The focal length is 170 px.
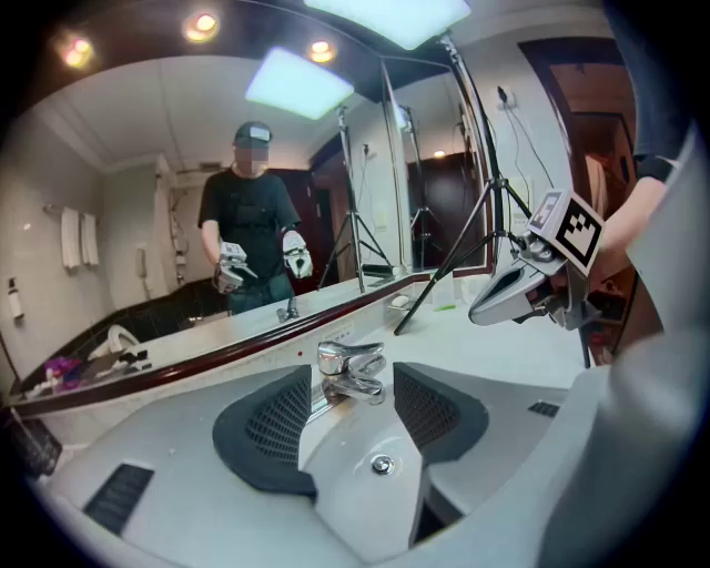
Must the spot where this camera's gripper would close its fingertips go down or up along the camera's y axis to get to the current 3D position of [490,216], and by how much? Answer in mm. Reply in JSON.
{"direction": "up", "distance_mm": 332}

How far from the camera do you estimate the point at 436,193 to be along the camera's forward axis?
76.4 cm

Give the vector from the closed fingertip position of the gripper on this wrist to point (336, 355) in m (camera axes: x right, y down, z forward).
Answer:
(-0.036, 0.073, 0.161)

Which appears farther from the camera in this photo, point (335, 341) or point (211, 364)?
point (335, 341)

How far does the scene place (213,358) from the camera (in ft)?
0.764

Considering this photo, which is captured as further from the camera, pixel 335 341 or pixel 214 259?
pixel 214 259

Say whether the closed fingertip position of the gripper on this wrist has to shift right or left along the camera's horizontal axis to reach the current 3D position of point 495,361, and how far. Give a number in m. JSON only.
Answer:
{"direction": "right", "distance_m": 0.325}

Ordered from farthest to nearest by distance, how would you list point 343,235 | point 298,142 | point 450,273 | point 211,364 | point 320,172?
point 320,172 → point 298,142 → point 343,235 → point 450,273 → point 211,364

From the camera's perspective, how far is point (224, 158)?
3.982 ft

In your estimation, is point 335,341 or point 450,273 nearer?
point 335,341

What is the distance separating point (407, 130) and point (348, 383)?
1.162 metres

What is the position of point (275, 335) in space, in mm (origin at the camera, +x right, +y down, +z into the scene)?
(-154, 107, 307)

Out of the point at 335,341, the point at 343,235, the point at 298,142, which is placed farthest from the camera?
the point at 298,142

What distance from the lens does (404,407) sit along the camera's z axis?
0.312ft

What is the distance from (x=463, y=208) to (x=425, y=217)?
0.202m

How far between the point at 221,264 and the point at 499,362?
0.840m

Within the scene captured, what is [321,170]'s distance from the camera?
5.228 ft

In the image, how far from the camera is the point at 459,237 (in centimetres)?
38.5

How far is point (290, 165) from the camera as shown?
1.488 metres

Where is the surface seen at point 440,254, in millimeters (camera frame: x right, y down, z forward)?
(470, -147, 833)

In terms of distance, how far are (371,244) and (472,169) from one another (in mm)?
679

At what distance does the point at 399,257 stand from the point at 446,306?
1.586 ft

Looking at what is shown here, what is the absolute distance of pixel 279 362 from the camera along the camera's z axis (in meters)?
0.317

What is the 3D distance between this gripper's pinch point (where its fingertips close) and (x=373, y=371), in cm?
28.3

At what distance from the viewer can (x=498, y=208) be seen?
34.3 centimetres

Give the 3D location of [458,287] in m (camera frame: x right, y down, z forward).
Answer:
(0.430, 0.024, 0.618)

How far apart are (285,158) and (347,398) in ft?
6.631
